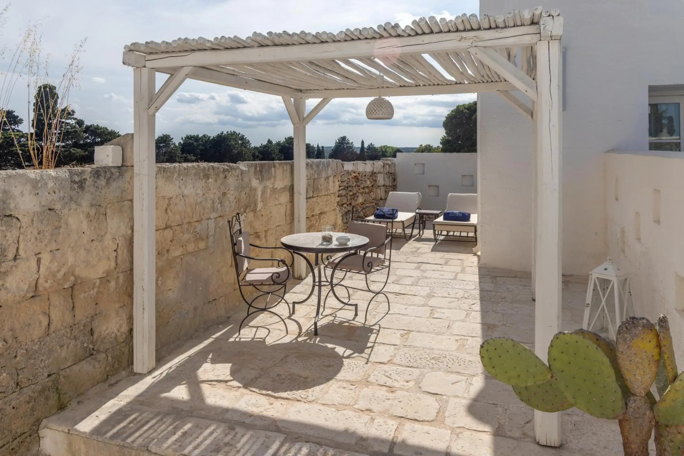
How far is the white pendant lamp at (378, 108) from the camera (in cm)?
503.1
